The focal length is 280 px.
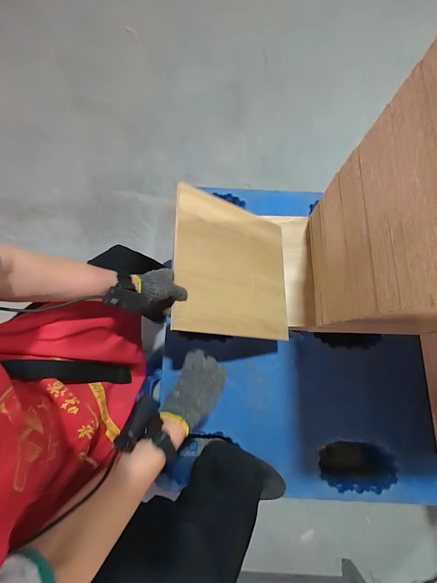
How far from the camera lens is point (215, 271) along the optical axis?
0.690m

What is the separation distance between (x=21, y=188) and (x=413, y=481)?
1771 millimetres

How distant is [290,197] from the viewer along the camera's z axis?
102.5 cm

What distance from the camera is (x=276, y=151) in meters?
1.206

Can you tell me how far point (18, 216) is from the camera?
3.768ft

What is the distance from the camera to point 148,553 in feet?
1.396

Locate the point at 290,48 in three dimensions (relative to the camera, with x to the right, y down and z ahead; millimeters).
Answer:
(272, -917, 1049)

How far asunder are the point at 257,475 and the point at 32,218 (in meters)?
1.234

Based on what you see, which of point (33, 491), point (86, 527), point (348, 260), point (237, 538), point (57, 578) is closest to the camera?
point (57, 578)

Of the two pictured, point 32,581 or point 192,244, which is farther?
point 192,244

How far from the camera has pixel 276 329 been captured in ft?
2.518

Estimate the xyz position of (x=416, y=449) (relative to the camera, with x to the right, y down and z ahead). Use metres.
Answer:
(0.609, 0.485, 0.854)

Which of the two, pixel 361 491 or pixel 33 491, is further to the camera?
pixel 361 491

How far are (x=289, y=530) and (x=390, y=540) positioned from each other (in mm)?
308

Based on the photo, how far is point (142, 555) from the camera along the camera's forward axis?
0.422 meters

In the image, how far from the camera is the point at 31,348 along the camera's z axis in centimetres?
46.7

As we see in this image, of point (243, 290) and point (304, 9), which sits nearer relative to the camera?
point (243, 290)

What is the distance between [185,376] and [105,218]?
0.815m

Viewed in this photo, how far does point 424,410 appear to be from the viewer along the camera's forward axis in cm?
90.4

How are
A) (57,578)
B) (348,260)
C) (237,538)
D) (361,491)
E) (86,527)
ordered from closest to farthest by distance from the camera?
1. (57,578)
2. (86,527)
3. (237,538)
4. (348,260)
5. (361,491)

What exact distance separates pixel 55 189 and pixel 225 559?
4.247ft

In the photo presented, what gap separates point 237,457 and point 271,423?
0.476 feet

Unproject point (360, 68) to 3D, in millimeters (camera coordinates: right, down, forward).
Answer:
(554, -868, 1083)
